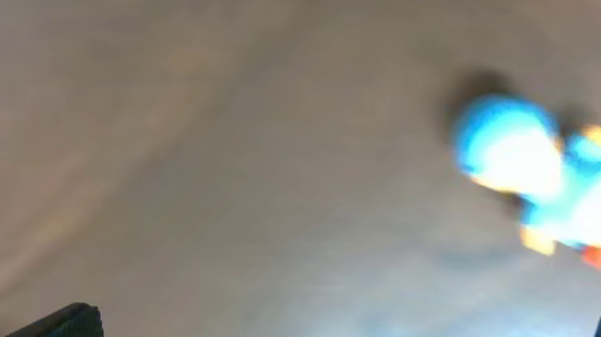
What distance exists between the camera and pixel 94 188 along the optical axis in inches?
14.47

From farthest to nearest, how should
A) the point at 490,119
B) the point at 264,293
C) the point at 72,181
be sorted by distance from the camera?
1. the point at 72,181
2. the point at 264,293
3. the point at 490,119

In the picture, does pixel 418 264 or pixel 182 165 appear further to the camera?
pixel 182 165

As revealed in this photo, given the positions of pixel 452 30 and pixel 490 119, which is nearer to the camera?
pixel 490 119

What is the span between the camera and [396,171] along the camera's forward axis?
1.085 feet

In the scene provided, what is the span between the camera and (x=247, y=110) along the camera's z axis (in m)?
0.348

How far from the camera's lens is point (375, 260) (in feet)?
1.095

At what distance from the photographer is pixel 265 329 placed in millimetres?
347

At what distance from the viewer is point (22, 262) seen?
14.87 inches

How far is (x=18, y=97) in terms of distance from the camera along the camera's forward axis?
0.377 meters

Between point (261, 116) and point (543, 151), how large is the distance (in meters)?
0.179

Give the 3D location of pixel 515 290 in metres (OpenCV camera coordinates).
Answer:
(0.139, 0.079, 0.318)

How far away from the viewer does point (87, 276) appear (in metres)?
0.369

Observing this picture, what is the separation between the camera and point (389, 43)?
1.084ft

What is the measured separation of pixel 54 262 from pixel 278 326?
0.547 feet

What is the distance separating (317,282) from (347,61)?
14.8cm

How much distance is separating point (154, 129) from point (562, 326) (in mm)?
300

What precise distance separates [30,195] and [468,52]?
0.319m

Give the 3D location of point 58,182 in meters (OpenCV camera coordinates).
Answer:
(-0.170, 0.010, 0.372)

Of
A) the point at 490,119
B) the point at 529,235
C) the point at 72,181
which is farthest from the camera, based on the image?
the point at 72,181

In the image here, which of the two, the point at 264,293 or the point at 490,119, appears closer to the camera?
the point at 490,119

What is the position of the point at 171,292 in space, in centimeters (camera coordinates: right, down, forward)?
(-8.8, 8.5, 35.9)
